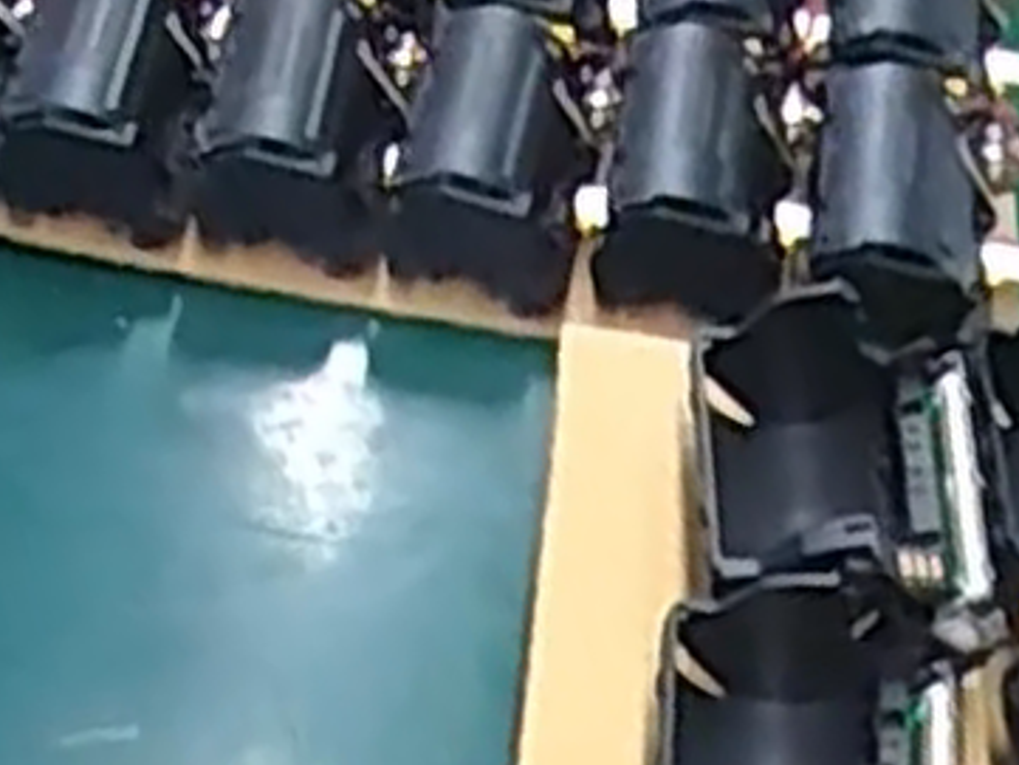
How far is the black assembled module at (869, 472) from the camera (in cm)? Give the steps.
Edges: (699, 348), (1002, 639)
Real span ≈ 8.3 cm
Apparent span = sqrt((1002 - 699)^2 + (639 - 348)^2) = 420 px
Focal length ≈ 2080 px
Depth = focal length * real span / apparent span = 2080 * 8.3 / 420 = 41.1 cm
